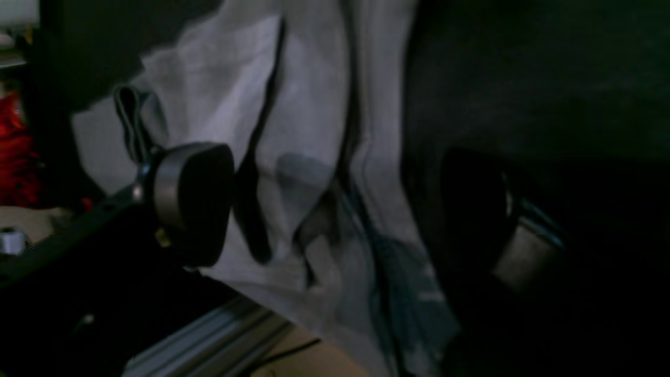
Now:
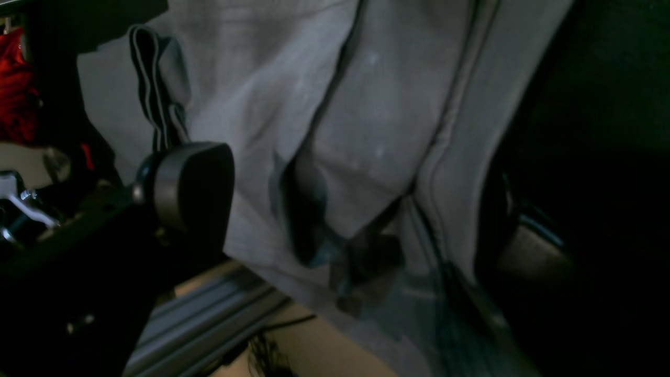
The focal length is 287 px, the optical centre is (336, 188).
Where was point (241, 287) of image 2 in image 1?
[236, 316]
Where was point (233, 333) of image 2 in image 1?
[229, 362]
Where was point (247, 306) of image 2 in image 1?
[241, 334]
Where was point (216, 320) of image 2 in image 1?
[211, 350]
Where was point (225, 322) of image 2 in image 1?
[220, 351]
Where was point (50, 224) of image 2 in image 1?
hidden
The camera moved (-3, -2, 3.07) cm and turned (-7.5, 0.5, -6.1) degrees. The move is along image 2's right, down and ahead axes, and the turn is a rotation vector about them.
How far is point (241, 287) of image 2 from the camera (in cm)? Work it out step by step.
Match in image 1: (236, 316)
Lens distortion: small
With the camera's turn undone = (236, 316) rotated by (7.5, -0.5, 6.1) degrees = (227, 263)
Disparity in y = 263 − 287 = -24 px
Pixels from centre = 263 − 188 = 75 px
Depth = (focal length × move down − pixels from centre × move ahead) / disparity = (287 × (-2) − 75 × 3.07) / (-24) = (-574 − 230.25) / (-24) = -804.25 / (-24) = 33.5 cm
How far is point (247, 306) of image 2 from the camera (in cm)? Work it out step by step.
Match in image 1: (241, 334)
Lens distortion: small
With the camera's turn undone = (241, 334) rotated by (7.5, -0.5, 6.1) degrees = (231, 280)
Disparity in y = 280 − 306 = -26 px
Pixels from centre = 280 − 188 = 92 px
Depth = (focal length × move down − pixels from centre × move ahead) / disparity = (287 × (-2) − 92 × 3.07) / (-26) = (-574 − 282.44) / (-26) = -856.44 / (-26) = 32.9 cm
